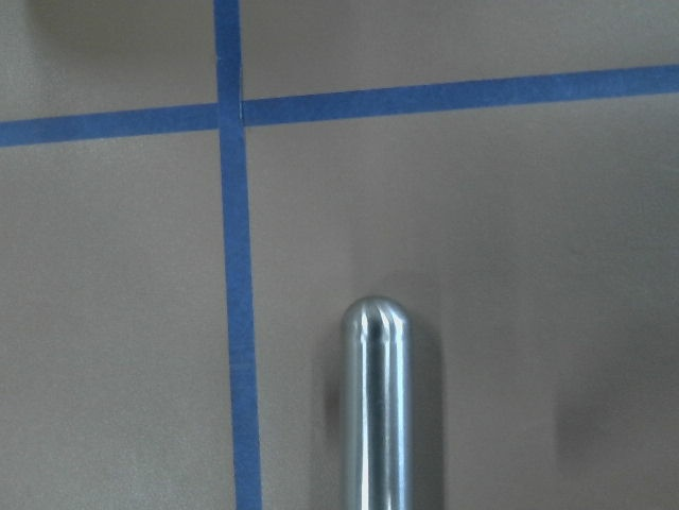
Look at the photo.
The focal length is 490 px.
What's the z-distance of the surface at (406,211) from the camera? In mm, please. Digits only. 177
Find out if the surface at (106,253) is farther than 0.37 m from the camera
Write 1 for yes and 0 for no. 0
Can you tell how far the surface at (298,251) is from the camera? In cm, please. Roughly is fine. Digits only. 18
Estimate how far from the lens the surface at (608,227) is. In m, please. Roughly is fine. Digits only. 0.17
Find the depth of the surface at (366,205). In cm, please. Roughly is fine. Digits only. 18
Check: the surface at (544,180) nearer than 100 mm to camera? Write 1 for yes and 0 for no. 0
